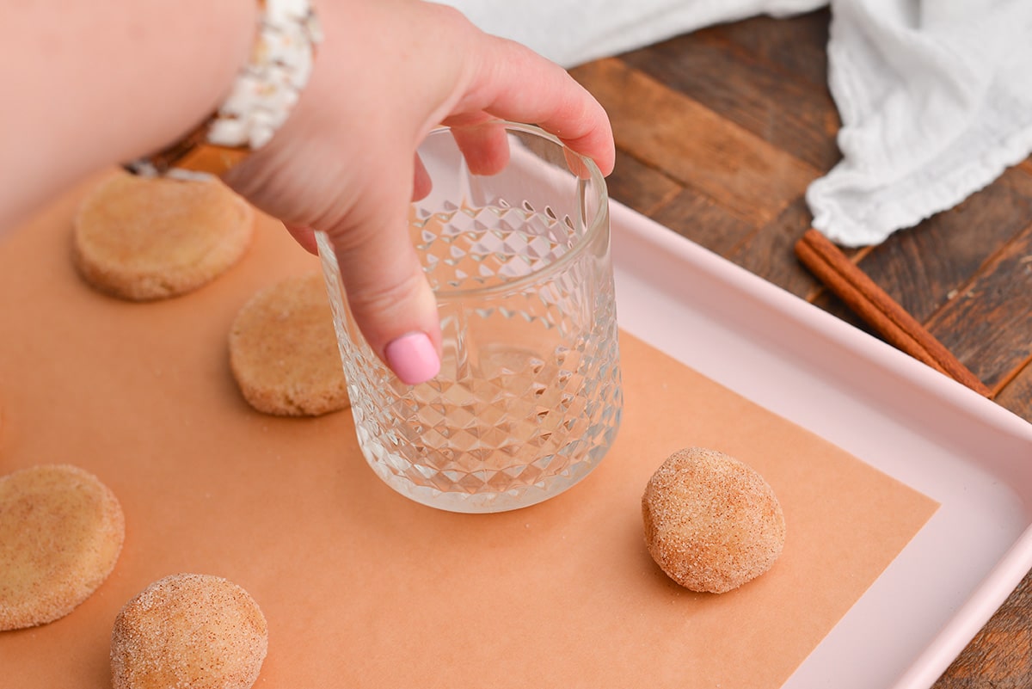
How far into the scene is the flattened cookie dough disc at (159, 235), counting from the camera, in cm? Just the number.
48.7
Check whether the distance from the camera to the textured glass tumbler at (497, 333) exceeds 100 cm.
No
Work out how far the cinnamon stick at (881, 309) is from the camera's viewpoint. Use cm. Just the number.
47.4
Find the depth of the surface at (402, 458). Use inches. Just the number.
16.5
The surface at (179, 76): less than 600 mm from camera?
Yes
